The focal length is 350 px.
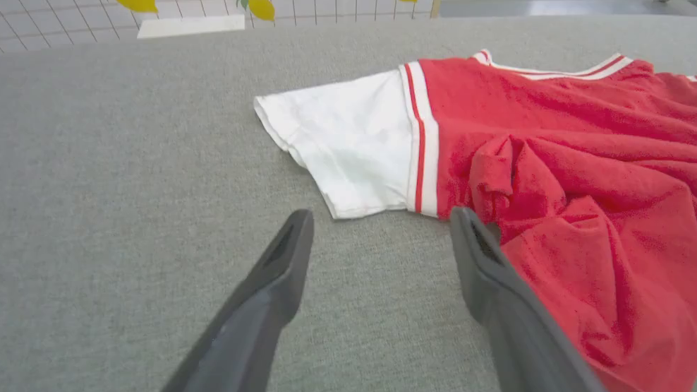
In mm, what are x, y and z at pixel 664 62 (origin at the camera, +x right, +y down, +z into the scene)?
(331, -140, 330)

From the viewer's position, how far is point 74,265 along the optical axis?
18.4 centimetres

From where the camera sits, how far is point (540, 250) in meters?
0.16

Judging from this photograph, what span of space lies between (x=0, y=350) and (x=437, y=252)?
0.22 metres

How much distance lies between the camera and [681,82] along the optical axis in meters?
0.27

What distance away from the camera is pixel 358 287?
0.18m

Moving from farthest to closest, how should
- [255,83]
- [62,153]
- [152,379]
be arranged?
[255,83], [62,153], [152,379]

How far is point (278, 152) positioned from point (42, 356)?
0.16 meters

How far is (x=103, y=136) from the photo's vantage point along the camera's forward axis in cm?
23.9

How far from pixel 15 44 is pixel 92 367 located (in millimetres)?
932

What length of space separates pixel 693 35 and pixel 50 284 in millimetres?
666

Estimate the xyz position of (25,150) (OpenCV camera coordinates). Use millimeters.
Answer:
(-216, -31, 233)

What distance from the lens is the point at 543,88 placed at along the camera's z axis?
0.830 ft

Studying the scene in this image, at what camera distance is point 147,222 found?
0.649 ft

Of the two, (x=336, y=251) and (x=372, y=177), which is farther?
(x=372, y=177)

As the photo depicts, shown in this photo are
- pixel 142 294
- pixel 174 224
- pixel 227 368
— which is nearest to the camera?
pixel 227 368

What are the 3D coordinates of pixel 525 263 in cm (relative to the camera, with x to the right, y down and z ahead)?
(8.1, 3.1, 15.3)

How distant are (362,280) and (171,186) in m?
0.13

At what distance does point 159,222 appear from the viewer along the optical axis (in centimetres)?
19.8

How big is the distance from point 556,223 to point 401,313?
8.9 cm

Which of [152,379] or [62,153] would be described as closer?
[152,379]

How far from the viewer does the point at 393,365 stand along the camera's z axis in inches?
6.26

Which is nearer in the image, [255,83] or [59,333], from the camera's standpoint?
[59,333]
